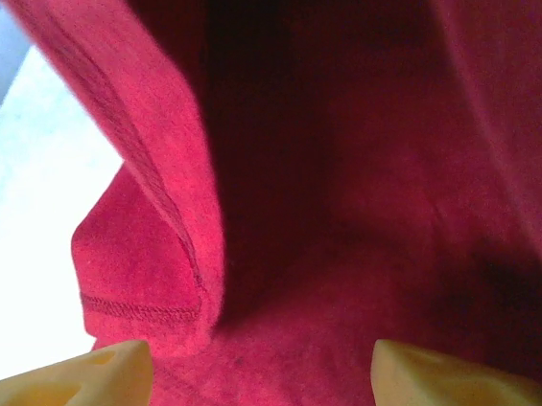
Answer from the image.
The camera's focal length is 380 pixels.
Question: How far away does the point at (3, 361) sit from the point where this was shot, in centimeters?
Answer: 27.5 centimeters

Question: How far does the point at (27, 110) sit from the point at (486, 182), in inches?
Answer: 18.5 inches

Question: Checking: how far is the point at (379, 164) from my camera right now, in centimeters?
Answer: 16.8 centimeters

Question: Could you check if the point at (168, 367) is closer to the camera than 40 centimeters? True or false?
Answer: true

